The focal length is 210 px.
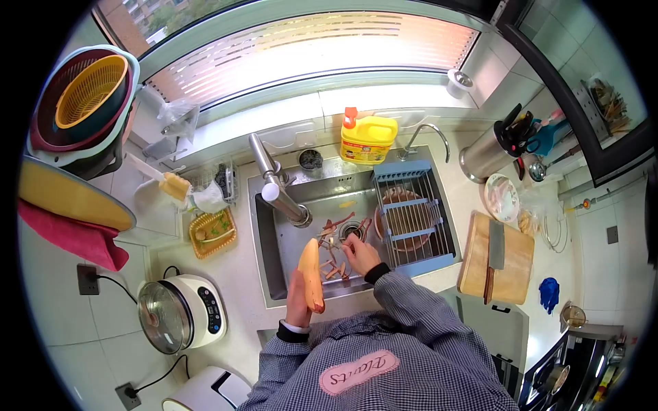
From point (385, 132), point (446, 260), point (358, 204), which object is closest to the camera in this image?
point (385, 132)

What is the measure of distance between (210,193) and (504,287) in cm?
109.3

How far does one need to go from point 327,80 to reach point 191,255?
752 millimetres

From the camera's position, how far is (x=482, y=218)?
2.100 ft

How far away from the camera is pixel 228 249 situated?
618 mm

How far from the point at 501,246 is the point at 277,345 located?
2.808 ft

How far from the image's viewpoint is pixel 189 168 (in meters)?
0.613

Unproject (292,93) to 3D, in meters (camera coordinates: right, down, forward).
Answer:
(-0.156, -0.396, 0.584)

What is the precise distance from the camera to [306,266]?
0.413 m

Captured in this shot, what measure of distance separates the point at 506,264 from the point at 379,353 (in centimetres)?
65.0

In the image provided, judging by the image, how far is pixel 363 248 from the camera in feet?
1.651

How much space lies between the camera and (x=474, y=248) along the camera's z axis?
0.615 meters

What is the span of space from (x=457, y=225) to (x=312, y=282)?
53.9 cm

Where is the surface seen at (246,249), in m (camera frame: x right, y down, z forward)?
(-0.302, 0.105, 0.628)

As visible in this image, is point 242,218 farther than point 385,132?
Yes

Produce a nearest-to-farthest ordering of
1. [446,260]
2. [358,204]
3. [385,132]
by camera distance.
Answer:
[385,132] → [446,260] → [358,204]

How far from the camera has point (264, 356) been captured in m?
0.366

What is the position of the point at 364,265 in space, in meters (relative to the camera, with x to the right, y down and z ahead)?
(0.056, 0.116, 0.487)

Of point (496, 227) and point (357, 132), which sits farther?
point (496, 227)

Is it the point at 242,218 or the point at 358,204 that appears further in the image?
the point at 358,204

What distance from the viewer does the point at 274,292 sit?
0.623 m

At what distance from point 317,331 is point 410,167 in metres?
0.610

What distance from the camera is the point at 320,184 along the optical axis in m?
0.767
